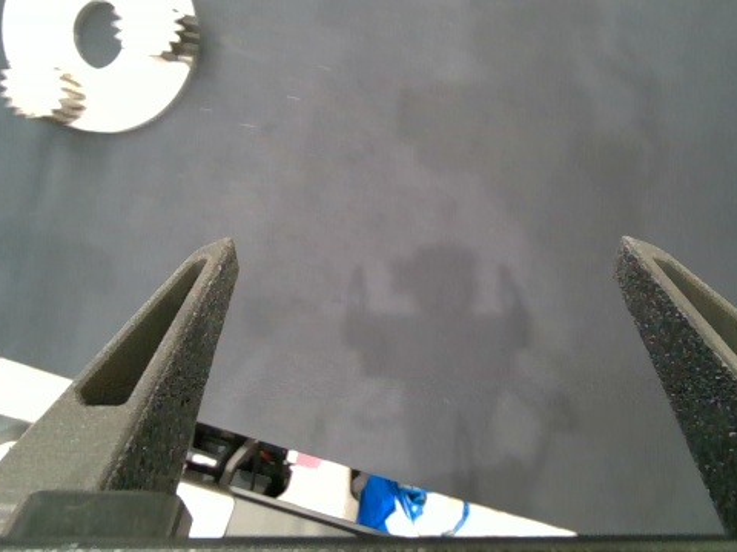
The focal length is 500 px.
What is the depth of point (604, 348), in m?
0.35
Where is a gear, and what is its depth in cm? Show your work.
Position in the image: (40, 91)
Edge pixels: (41, 117), (43, 70)
Size in the image = sqrt((43 - 41)**2 + (117 - 70)**2) = 47 px
Real size ~ 3.5 cm
Depth = focal length * real size / size in the image = 500 * 3.5 / 47 = 37.2 cm
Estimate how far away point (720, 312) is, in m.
0.10
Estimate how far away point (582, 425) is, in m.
0.36
